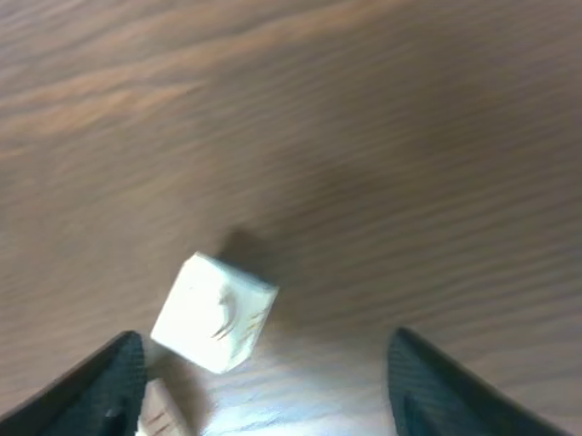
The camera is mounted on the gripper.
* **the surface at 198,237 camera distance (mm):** 171
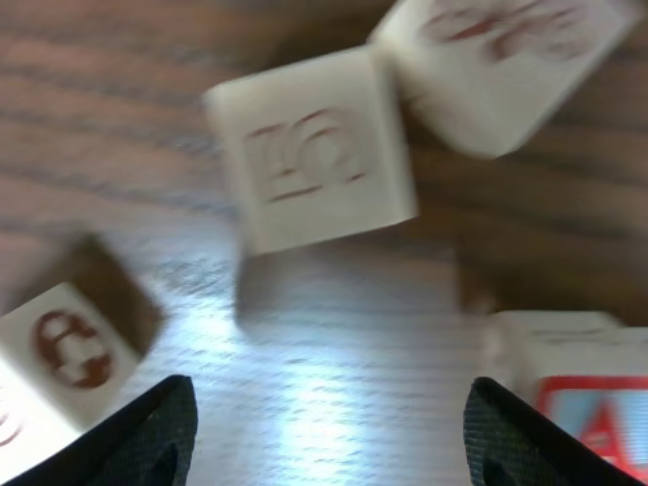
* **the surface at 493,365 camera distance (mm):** 112
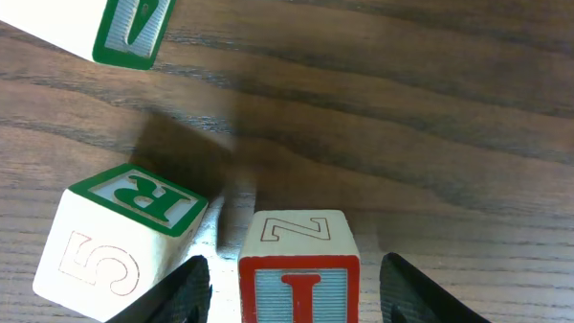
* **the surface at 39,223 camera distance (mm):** 107
